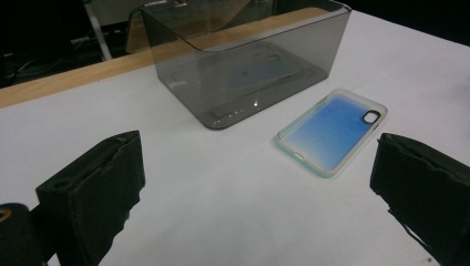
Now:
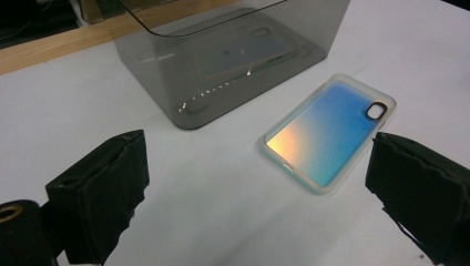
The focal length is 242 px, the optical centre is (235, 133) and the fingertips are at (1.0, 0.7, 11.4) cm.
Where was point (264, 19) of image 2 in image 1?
[274, 48]
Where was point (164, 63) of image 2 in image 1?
[203, 74]
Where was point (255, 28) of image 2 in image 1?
[267, 55]
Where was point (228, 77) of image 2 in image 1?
[248, 90]
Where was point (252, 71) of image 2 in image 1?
[266, 87]
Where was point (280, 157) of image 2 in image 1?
[292, 148]
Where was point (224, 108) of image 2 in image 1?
[245, 114]
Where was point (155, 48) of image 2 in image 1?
[198, 61]
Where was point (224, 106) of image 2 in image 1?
[245, 113]
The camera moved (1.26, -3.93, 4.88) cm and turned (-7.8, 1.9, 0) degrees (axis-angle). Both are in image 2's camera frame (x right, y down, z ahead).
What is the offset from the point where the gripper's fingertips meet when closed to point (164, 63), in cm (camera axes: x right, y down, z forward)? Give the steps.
In image 1: (203, 74)
Lens distortion: small
Corrected for the turn = (203, 74) rotated by (7.8, -1.9, 0) degrees = (193, 37)
Disparity in x = 193 - 164 = 29 px
Pixels from centre = 193 - 235 = -42 px
Depth = (focal length · move right - pixels from centre · move ahead) / disparity = (242 · 1.26 - (-42) · 4.88) / 29 = (304.92 - (-204.96)) / 29 = 509.88 / 29 = 17.6 cm
Right of the camera = (x - centre x) · depth / focal length = (164 - 235) · 17.6 / 242 = -5.2 cm
Down from the camera = (y - centre y) · depth / focal length = (63 - 133) · 17.6 / 242 = -5.1 cm
Offset = (right, down, depth) - fingertips = (-5.2, -5.1, 17.6) - (1.0, 0.7, 11.4) = (-6.2, -5.8, 6.2) cm
Between the fingers? no
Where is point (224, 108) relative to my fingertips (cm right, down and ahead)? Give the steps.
In image 1: (245, 114)
Lens distortion: small
Corrected for the turn = (245, 114) rotated by (7.8, -1.9, 0) degrees = (237, 80)
Disparity in y = 80 - 108 = -28 px
Pixels from centre = 80 - 133 = -53 px
Depth = (focal length · move down - pixels from centre · move ahead) / disparity = (242 · (-3.93) - (-53) · 4.88) / (-28) = (-951.06 - (-258.64)) / (-28) = -692.42 / (-28) = 24.7 cm
Right of the camera = (x - centre x) · depth / focal length = (224 - 235) · 24.7 / 242 = -1.1 cm
Down from the camera = (y - centre y) · depth / focal length = (108 - 133) · 24.7 / 242 = -2.6 cm
Offset = (right, down, depth) - fingertips = (-1.1, -2.6, 24.7) - (1.0, 0.7, 11.4) = (-2.1, -3.3, 13.3) cm
Between the fingers? no
